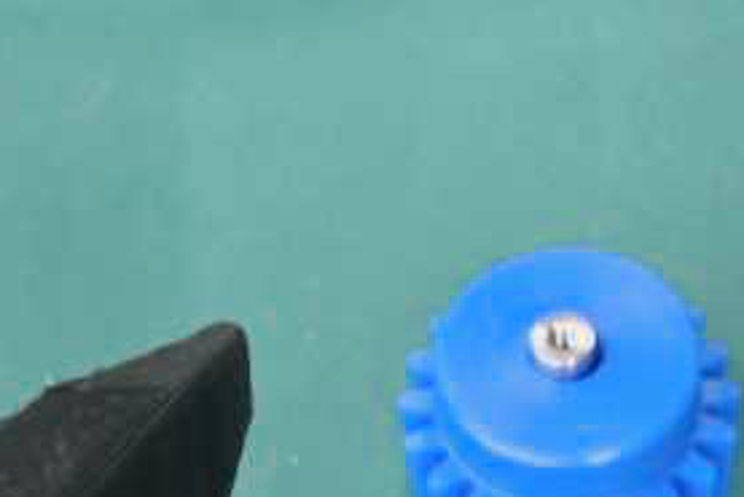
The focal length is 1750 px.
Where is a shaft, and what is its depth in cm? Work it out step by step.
Location: (562, 347)
Edges: (530, 345), (597, 345)
Size in the image = 597 - 530 = 67 px
Physical size ≈ 1.2 cm
Distance from the camera = focal length * physical size / size in the image = 1750 * 1.2 / 67 = 31.3 cm
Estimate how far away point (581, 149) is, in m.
0.410
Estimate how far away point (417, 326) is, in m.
0.380
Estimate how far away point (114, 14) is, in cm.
44.1
